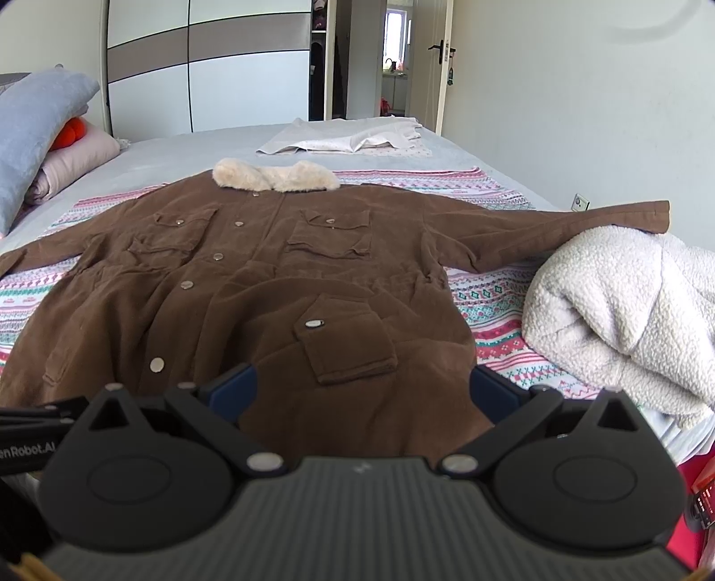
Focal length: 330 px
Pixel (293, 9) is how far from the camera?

About 62.2 inches.

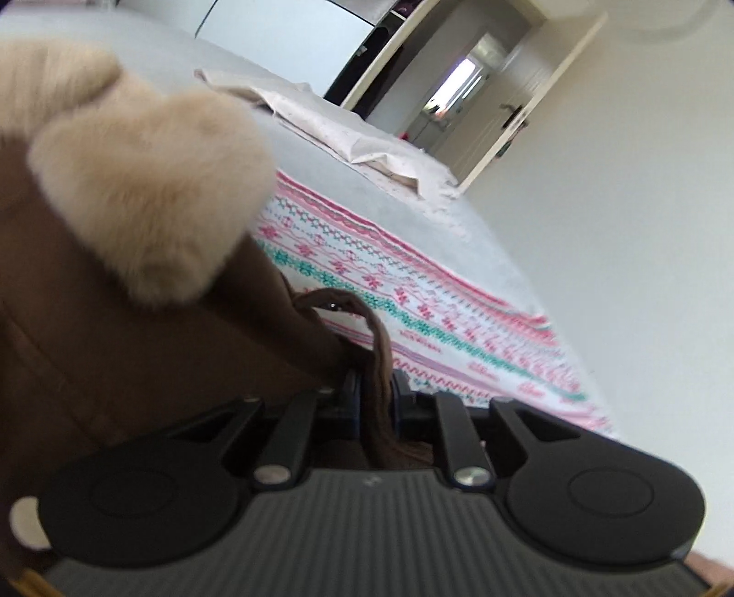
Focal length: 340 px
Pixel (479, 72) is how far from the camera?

About 123.7 inches.

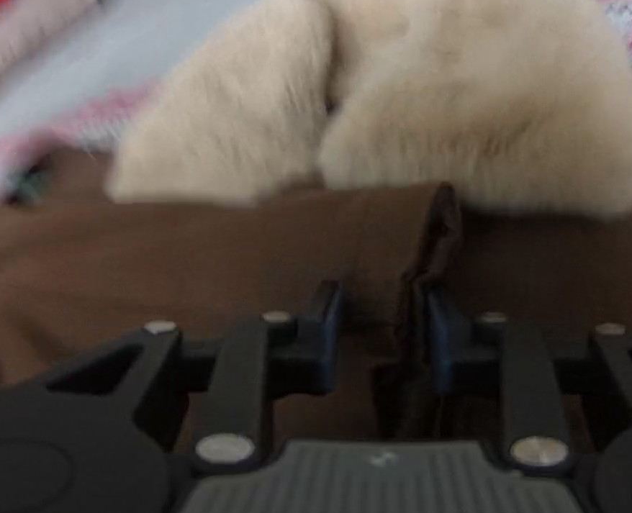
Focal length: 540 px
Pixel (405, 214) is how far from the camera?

About 5.3 inches.

